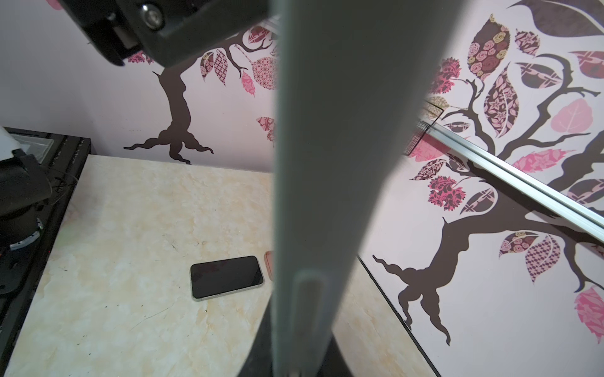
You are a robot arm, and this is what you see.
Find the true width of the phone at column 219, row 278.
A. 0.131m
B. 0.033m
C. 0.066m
C
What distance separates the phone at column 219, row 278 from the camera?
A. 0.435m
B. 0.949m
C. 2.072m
A
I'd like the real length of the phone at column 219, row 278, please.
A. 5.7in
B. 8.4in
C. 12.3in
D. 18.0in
A
